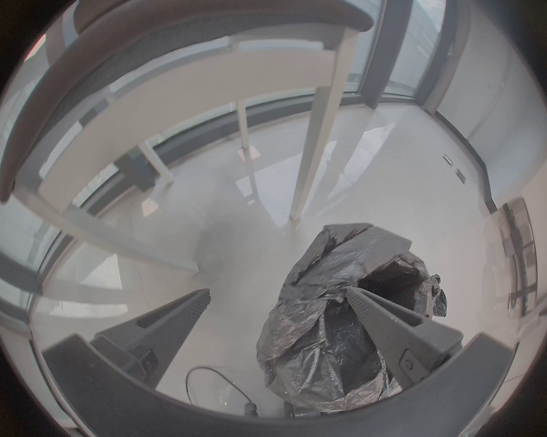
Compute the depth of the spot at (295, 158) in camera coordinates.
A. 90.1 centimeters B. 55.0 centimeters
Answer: B
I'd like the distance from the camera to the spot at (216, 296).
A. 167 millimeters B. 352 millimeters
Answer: B
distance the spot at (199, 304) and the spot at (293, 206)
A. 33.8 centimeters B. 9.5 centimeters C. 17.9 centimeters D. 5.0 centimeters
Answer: A
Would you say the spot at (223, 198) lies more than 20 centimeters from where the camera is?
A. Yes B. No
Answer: A
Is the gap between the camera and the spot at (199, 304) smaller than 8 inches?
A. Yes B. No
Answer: A
